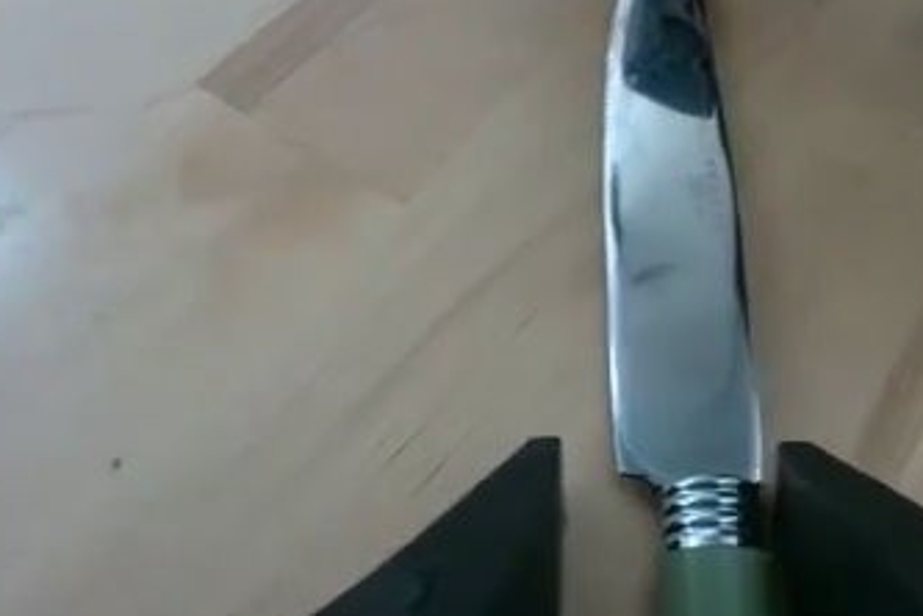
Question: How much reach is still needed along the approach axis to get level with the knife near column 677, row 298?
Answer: About 0.015 m.

